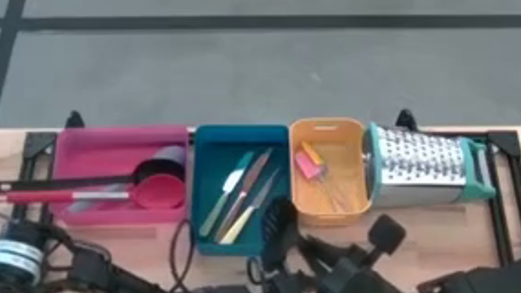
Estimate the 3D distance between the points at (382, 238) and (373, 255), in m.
0.03
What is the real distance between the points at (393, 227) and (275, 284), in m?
0.17
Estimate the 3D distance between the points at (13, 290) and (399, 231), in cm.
47.5
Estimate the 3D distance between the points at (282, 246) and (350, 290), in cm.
17.9
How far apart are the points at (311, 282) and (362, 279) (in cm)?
15.9
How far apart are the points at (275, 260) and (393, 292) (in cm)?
19.0
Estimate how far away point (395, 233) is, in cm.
71.7
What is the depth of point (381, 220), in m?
0.72
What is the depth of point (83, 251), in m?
0.71
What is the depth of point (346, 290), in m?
0.67
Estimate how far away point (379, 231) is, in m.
0.71
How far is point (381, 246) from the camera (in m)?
0.72
